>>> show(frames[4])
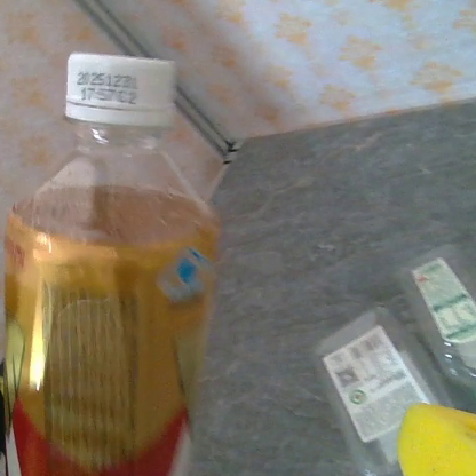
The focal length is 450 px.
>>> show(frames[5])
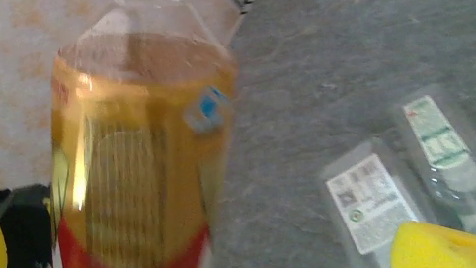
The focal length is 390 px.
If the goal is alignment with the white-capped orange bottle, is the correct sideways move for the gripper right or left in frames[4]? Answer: left
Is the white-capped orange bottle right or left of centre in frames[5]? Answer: left
